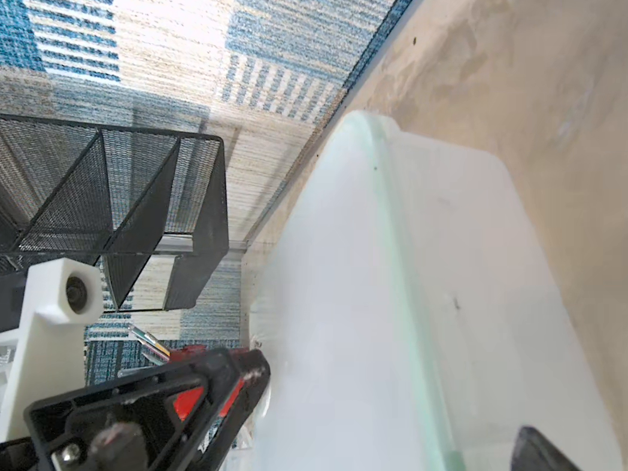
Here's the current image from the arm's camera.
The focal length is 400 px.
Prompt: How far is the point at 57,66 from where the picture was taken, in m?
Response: Depth: 0.368 metres.

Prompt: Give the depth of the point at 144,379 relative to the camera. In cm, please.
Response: About 19.8 centimetres from the camera.

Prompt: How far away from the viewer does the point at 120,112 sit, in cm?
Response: Its depth is about 43.1 centimetres.

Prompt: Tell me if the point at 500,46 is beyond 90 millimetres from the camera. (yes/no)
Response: yes

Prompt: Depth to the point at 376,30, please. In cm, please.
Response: It's about 32.0 centimetres away.

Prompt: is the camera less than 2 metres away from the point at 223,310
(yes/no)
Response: yes

